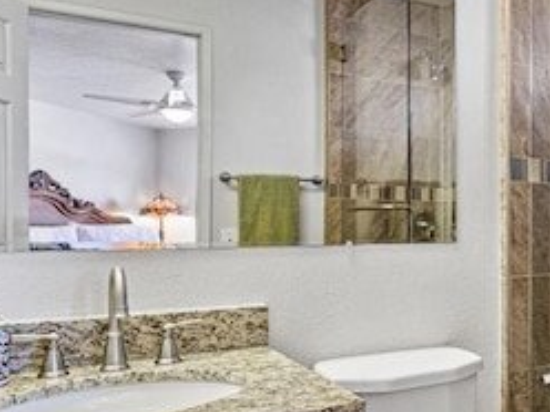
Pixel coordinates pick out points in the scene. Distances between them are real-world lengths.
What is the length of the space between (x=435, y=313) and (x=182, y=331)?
28.2 inches

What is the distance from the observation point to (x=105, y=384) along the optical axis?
1.34 m

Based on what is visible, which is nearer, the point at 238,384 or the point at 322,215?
the point at 238,384

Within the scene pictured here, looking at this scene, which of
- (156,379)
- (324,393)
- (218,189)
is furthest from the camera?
(218,189)

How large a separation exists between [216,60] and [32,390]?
0.82 meters

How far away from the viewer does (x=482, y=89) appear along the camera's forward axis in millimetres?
1864

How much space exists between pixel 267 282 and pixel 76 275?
416 millimetres

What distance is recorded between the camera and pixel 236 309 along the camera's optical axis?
1572 mm

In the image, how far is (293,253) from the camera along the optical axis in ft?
5.44

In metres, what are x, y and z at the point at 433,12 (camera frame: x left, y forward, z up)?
(-0.47, 1.82, 0.57)

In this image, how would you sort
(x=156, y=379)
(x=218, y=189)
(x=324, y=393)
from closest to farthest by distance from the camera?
(x=324, y=393)
(x=156, y=379)
(x=218, y=189)

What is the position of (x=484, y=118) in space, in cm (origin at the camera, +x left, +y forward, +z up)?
(-65, 186, 27)

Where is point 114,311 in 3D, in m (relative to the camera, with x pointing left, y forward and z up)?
(0.31, 1.42, -0.22)

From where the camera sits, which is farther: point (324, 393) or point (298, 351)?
point (298, 351)

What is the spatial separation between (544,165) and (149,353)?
49.5 inches

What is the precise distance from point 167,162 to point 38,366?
50 cm

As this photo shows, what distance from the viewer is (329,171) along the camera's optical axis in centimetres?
168

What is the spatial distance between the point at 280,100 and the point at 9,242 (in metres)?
0.67

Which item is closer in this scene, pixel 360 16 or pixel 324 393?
pixel 324 393

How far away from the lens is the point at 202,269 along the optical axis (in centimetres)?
158

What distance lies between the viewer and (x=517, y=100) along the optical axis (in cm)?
185

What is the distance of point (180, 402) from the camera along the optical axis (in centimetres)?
132

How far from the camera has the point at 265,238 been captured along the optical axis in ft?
5.34
